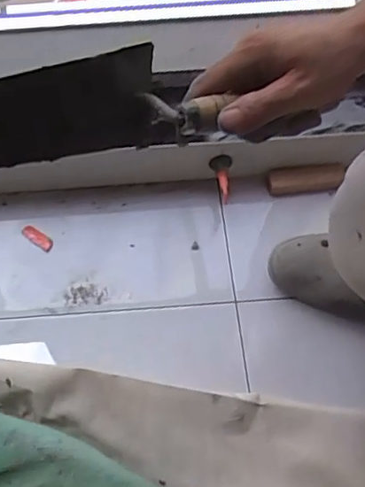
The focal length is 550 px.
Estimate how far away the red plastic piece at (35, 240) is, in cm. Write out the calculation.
Opposite edges: (23, 227), (52, 248)
Real span ≈ 5.0 cm
Apparent span = √((52 - 23)² + (248 - 227)²) = 36 px
Distance from the camera = focal length · real span / apparent span = 550 · 5.0 / 36 = 76.4 cm
